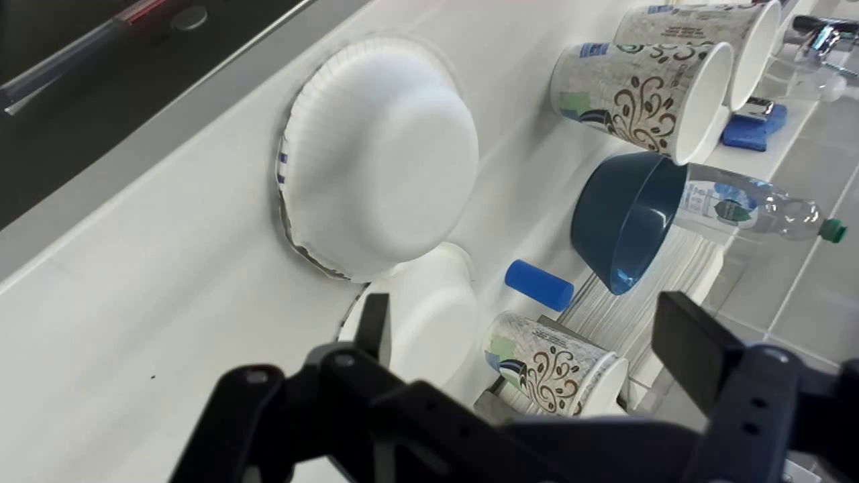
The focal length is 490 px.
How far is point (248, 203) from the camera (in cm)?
25.1
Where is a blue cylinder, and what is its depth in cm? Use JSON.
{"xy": [538, 284], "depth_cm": 47.9}
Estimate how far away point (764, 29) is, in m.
0.404
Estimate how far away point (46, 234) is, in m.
0.201
